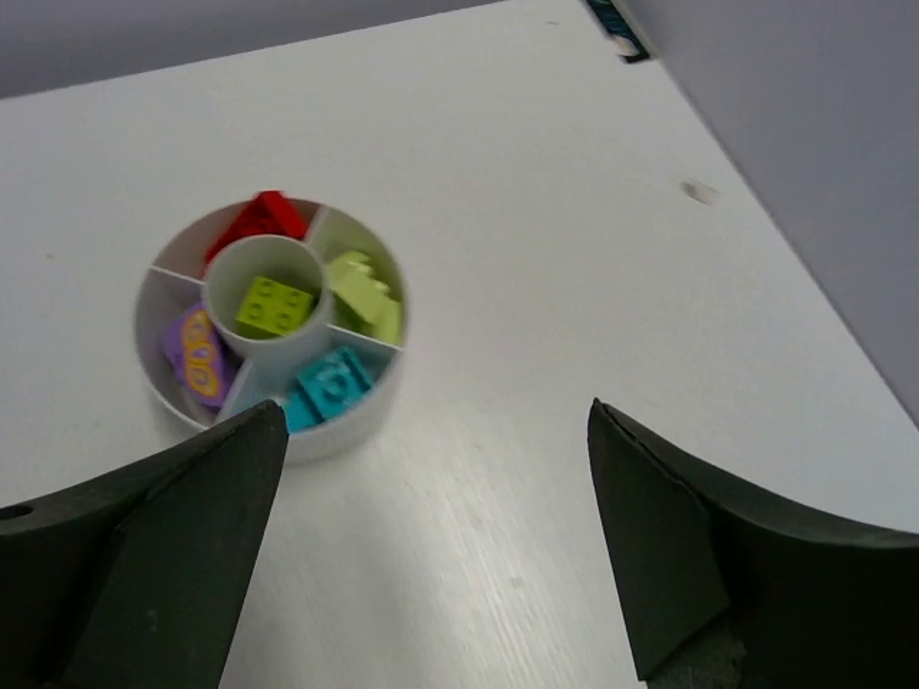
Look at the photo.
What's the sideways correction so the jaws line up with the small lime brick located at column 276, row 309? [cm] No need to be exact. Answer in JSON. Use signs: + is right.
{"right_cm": -10}
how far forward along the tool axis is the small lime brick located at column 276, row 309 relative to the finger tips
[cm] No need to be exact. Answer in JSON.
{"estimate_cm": 13}
